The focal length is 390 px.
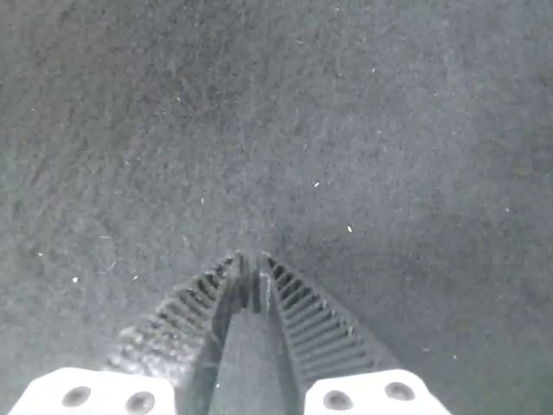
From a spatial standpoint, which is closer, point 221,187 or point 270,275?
point 270,275

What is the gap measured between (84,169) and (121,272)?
0.131 feet

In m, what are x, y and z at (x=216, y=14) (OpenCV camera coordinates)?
(-0.020, -0.068, 0.141)

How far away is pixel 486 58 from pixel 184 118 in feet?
0.346

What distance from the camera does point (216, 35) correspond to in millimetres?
141

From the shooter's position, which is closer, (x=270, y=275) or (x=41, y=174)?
(x=270, y=275)

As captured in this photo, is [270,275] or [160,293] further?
[160,293]

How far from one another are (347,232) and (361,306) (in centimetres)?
2.5

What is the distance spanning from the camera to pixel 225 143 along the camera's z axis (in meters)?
0.139

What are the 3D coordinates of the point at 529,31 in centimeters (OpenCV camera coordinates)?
(8.6, -5.7, 13.1)

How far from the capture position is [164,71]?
14.2cm

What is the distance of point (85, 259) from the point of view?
139 mm

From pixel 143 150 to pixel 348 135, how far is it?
7.3 centimetres

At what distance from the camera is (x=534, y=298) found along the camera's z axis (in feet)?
0.433

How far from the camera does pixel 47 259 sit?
0.141 m

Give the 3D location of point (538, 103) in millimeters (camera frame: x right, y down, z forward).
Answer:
(88, -33, 130)

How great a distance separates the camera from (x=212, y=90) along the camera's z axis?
0.460 feet

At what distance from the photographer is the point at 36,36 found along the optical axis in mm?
147

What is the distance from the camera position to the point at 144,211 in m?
0.139

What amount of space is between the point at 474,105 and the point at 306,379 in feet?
0.345
